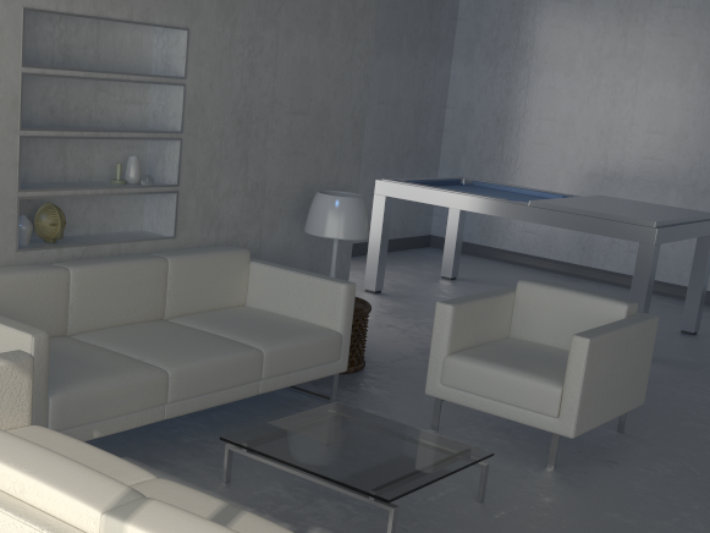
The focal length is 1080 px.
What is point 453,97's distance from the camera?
1014 cm

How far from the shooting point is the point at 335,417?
14.4 ft

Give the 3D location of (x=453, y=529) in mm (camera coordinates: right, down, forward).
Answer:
(357, 950, 3863)

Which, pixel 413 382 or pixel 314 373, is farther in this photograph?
pixel 413 382

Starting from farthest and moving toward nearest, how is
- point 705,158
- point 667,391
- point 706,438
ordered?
point 705,158, point 667,391, point 706,438

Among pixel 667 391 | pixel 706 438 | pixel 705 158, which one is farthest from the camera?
pixel 705 158

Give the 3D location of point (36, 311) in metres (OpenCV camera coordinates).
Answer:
(-1.29, 0.18, 4.36)

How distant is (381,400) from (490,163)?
5023 millimetres

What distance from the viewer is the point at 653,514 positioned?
4226mm

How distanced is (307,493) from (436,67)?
6510mm

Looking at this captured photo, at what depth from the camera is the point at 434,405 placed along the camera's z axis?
16.2ft

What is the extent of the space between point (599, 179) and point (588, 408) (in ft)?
16.6

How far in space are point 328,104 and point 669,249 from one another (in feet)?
13.6

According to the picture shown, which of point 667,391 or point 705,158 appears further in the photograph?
point 705,158

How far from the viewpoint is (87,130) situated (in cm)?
472

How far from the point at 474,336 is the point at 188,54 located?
1.88 metres

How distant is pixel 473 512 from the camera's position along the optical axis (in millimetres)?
4039

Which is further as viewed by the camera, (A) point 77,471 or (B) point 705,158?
(B) point 705,158

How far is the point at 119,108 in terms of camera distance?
16.8ft

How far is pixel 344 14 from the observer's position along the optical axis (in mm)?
6029

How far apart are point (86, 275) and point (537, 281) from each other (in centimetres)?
215

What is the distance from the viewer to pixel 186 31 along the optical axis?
5.10 metres

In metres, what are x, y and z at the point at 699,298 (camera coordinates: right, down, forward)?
(2.40, 0.23, 7.60)
